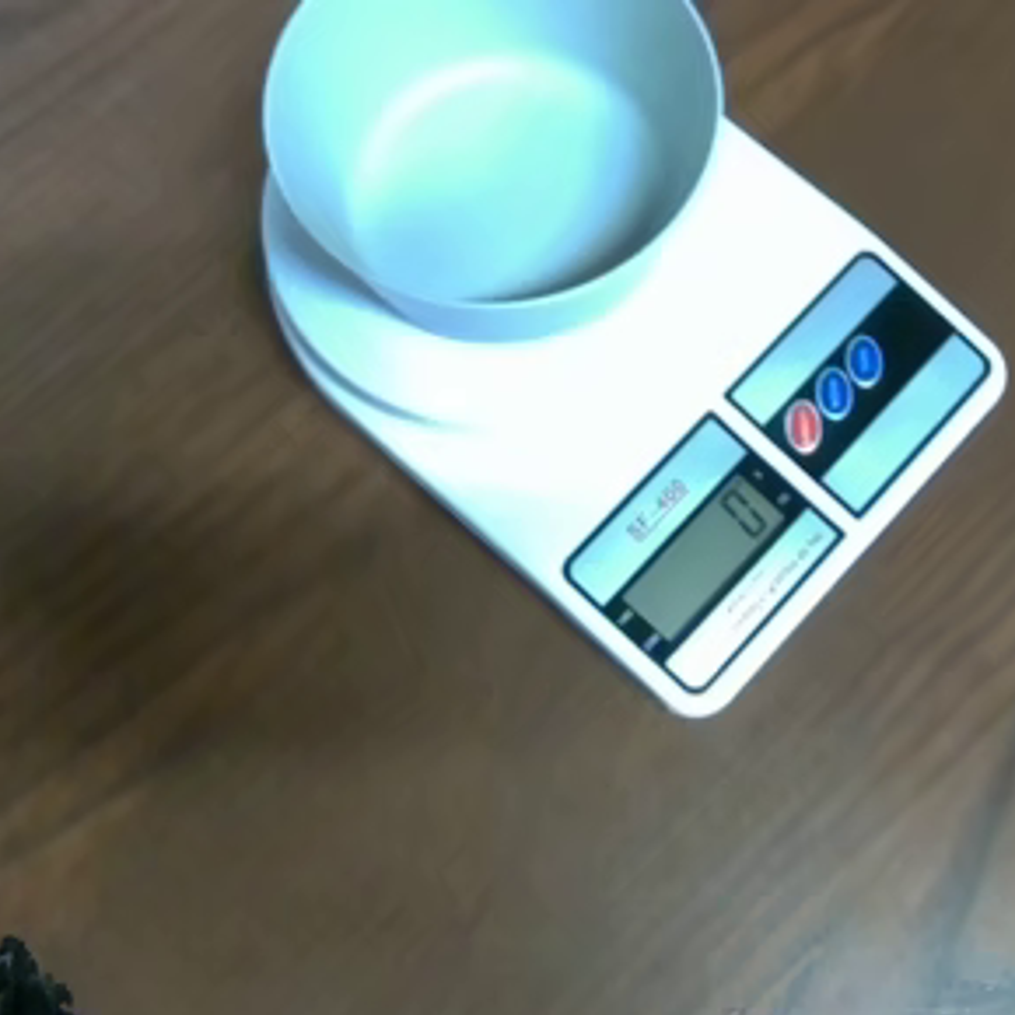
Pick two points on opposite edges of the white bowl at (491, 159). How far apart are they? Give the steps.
Actual span ≈ 11.6 cm
Edge pixels: (271, 164), (708, 164)
Span in pixels = 708 − 271 = 437 px
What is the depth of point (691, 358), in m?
0.345
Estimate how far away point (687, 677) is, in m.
0.332
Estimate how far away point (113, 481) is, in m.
0.362
